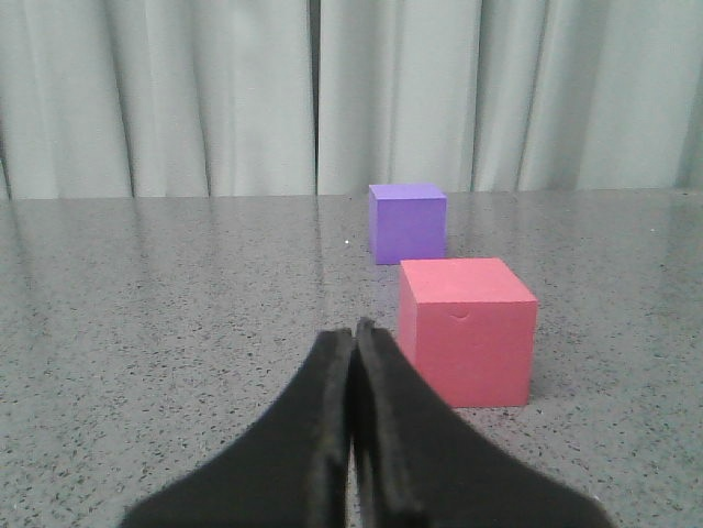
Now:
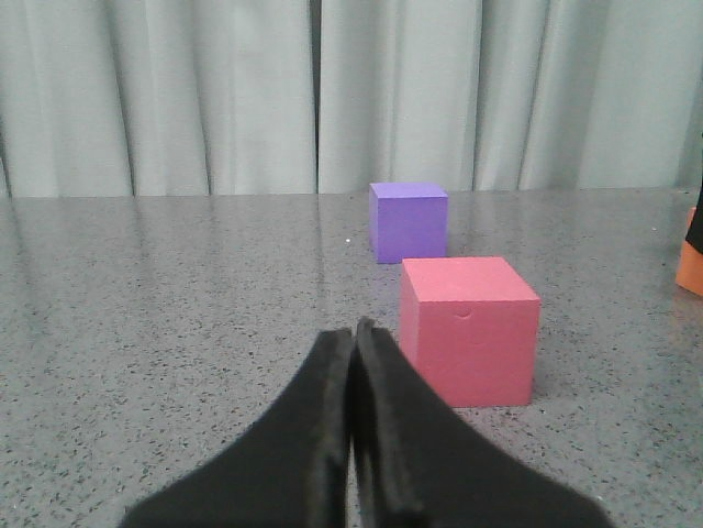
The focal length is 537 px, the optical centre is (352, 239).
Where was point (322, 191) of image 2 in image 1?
[321, 193]
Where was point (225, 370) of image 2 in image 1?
[224, 371]
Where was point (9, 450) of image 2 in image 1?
[9, 450]
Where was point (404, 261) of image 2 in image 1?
[403, 262]
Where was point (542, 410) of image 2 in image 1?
[539, 411]
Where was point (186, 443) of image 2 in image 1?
[185, 444]
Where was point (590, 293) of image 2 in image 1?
[588, 293]
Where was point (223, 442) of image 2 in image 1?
[222, 443]
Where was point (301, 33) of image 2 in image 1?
[300, 35]
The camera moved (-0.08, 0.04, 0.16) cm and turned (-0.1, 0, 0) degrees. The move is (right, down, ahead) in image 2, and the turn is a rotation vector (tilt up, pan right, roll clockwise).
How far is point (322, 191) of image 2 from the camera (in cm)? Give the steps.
Match in image 1: (321, 193)
Lens distortion: small
With the camera's turn undone = (321, 193) rotated by (0.1, 0, 0) degrees = (321, 192)
Shift in x = 321 - 322 = -1 px, too small to triangulate
Depth ≈ 72.5 cm
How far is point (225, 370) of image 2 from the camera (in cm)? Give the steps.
Match in image 1: (224, 371)
Lens distortion: small
With the camera's turn undone = (224, 371) rotated by (0.1, 0, 0) degrees = (224, 370)
Shift in x = 224 - 225 = -1 px, too small to triangulate
Depth ≈ 31.4 cm
